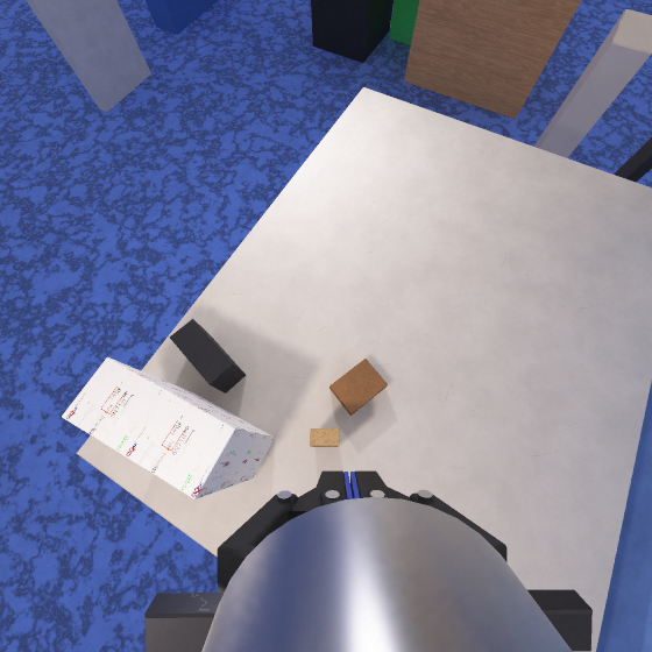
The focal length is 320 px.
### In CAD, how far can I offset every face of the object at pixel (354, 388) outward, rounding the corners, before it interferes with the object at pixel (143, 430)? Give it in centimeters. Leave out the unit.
11.9

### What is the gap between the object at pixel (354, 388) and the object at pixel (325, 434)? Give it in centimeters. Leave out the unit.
3.5

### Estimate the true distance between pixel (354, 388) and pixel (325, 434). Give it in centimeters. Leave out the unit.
13.5

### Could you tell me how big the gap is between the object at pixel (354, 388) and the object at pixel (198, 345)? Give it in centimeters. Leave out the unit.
14.8

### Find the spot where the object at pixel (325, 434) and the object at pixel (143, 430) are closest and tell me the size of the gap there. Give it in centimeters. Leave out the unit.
6.5

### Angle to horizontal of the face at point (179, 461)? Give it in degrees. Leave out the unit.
0

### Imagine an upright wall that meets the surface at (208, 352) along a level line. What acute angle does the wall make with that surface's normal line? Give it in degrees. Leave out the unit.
0

